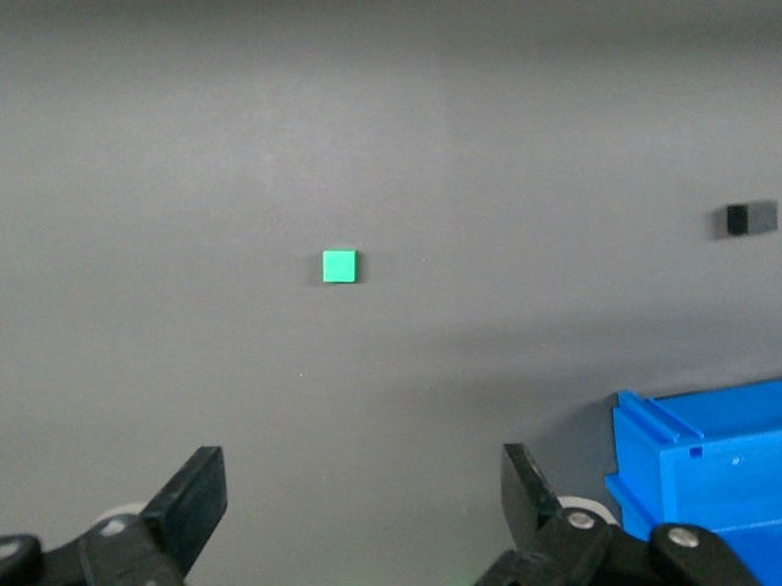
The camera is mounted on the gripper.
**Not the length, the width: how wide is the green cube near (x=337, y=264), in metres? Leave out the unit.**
0.04

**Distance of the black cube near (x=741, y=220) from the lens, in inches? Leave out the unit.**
22

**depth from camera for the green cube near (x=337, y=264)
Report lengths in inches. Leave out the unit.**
22

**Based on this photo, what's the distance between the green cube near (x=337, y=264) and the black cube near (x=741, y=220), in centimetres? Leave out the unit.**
48

